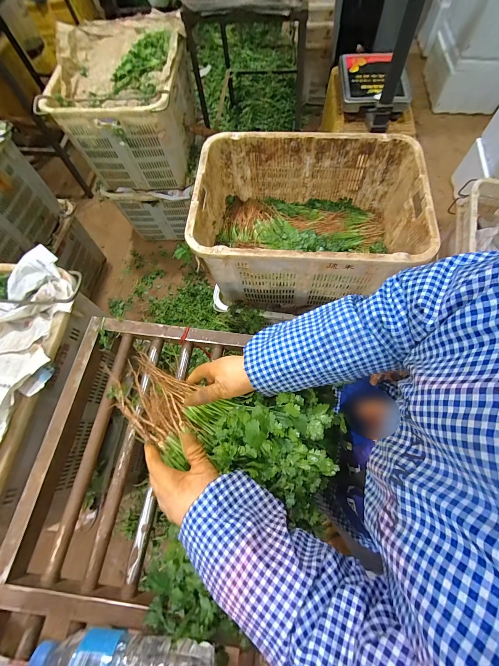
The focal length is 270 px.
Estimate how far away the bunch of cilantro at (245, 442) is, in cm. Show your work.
Edge pixels: (114, 383), (328, 481)
True size ≈ 36.8 cm
Size in pixels = sqrt((328 - 114)^2 + (481 - 383)^2) = 235 px
Distance = focal length * true size / size in pixels = 270 * 36.8 / 235 = 42.3 cm
